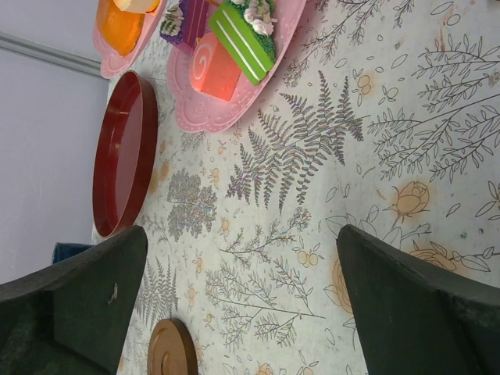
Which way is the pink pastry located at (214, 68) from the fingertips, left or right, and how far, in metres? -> 0.03 m left
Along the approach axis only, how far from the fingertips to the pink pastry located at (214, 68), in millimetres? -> 211 mm
